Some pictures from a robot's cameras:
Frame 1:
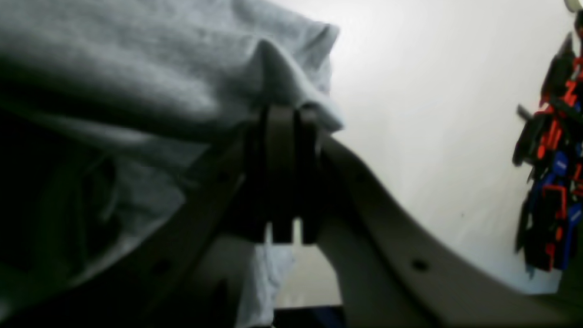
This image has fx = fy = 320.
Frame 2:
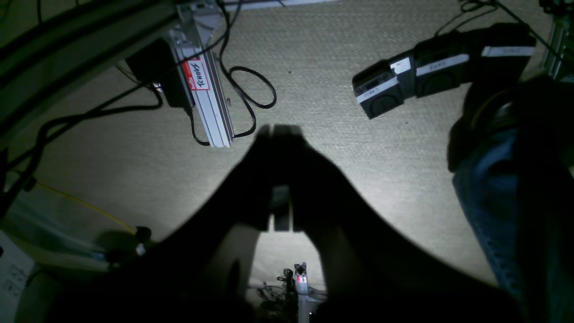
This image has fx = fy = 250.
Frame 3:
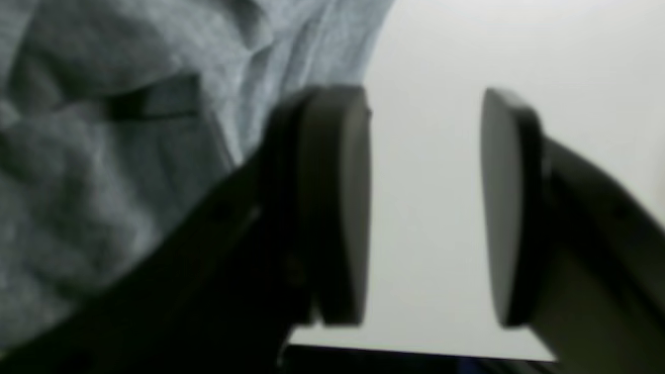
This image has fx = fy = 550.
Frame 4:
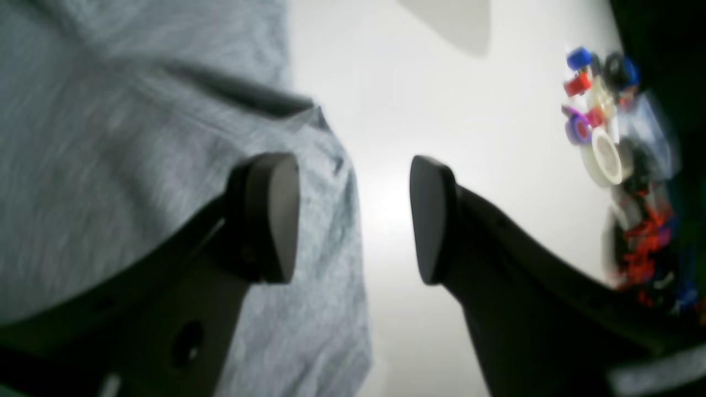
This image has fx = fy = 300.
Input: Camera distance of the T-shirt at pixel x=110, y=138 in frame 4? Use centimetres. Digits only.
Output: 18.2
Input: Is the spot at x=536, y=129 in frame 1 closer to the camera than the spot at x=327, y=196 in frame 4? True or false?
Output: False.
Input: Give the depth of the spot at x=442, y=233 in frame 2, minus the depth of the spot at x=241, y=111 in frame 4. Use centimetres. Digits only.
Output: 81.7
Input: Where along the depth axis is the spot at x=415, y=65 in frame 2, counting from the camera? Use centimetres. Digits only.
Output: 55.8
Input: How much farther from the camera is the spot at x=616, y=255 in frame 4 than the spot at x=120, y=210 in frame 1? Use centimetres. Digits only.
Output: 34.9
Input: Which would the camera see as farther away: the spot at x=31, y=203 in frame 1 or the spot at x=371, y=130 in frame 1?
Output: spot at x=371, y=130 in frame 1
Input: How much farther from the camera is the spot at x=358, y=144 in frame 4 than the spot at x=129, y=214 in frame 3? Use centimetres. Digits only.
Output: 9.5
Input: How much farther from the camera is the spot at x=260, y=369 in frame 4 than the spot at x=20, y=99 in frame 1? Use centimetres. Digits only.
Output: 6.2
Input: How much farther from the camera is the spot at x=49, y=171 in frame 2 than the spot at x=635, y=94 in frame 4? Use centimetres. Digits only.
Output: 28.7
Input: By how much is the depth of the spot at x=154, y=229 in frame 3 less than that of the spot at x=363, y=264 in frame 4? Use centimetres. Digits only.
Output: 6.5
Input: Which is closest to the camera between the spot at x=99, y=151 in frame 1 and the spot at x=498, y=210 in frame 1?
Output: spot at x=99, y=151 in frame 1
